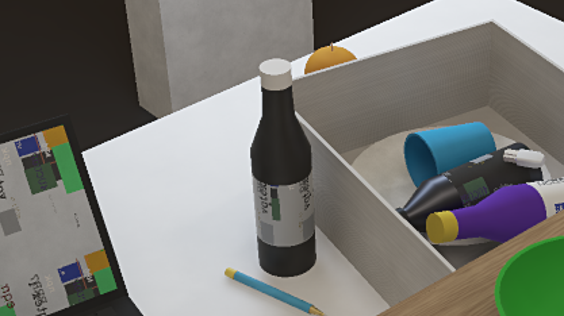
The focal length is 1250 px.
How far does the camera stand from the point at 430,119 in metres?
1.502

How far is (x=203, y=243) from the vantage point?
4.398 feet

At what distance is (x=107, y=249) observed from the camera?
4.107 ft

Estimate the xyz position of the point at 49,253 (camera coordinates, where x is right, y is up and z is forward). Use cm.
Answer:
(-22.3, -9.2, 122.9)

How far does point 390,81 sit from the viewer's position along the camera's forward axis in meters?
1.443

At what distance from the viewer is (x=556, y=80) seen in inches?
54.45

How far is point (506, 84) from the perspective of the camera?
1.481m

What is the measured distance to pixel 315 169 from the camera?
1309 millimetres

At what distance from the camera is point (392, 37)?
5.567 feet

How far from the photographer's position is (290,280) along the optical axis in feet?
4.206
